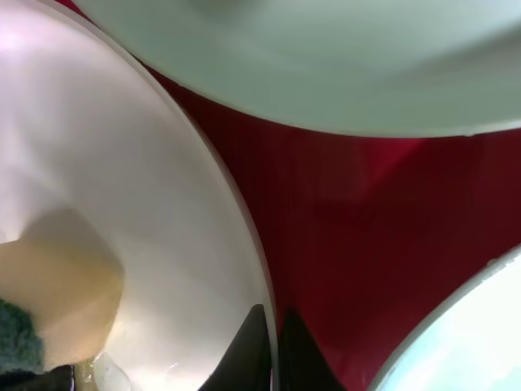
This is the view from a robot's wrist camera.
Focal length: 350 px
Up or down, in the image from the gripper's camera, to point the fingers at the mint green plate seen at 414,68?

up

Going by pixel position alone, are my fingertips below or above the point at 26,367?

above

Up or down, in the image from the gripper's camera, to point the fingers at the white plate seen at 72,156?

up

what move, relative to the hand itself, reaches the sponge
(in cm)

left by 7.2 cm; up by 0.3 cm; forward by 0.8 cm

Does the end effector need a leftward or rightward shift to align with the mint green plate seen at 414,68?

right

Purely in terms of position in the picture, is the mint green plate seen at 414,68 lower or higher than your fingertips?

higher

